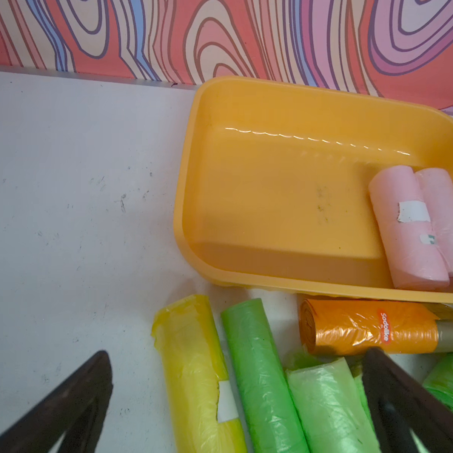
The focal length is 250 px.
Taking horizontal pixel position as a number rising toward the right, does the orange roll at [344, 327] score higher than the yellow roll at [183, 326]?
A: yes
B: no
A
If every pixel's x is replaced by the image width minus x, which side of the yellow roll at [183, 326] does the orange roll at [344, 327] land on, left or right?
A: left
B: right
A
